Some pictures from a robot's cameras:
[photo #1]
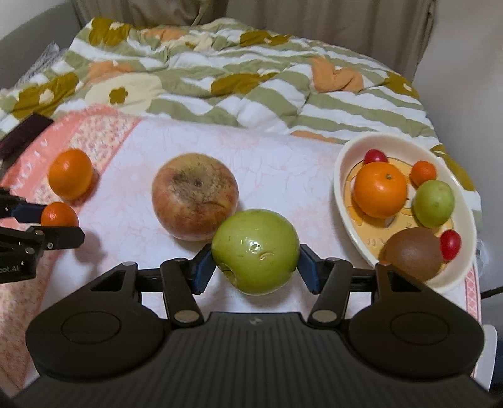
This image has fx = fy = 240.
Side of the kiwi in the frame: right.
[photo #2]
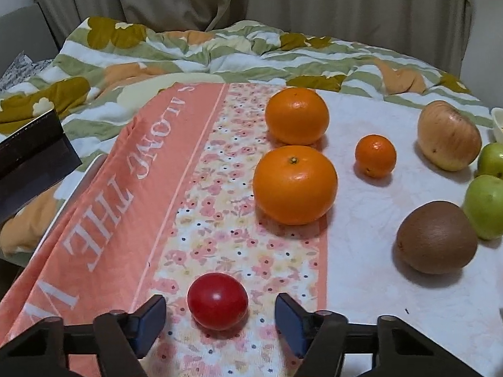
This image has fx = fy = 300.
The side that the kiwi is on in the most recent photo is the right.
